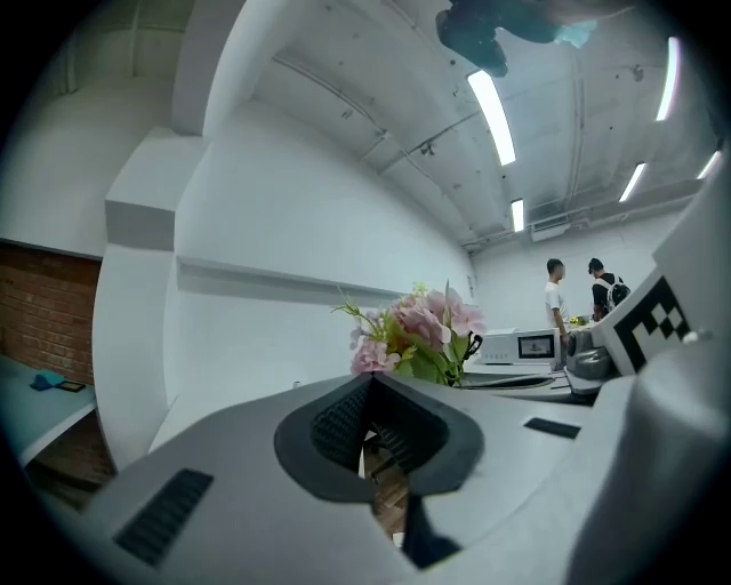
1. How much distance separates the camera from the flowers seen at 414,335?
Around 126 mm.
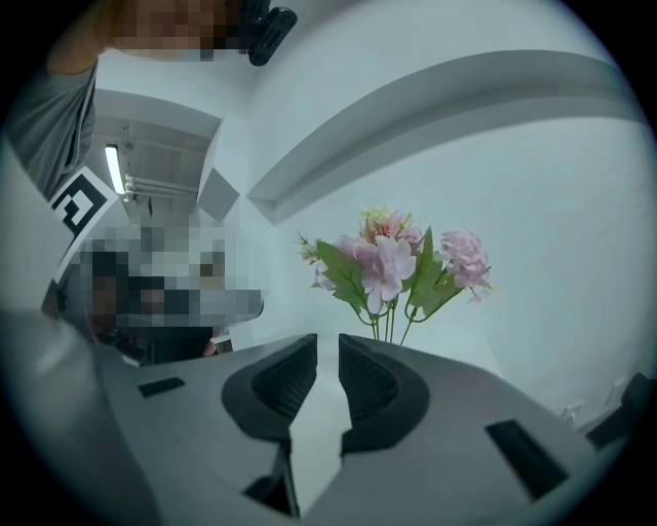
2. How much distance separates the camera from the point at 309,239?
Around 635 mm.
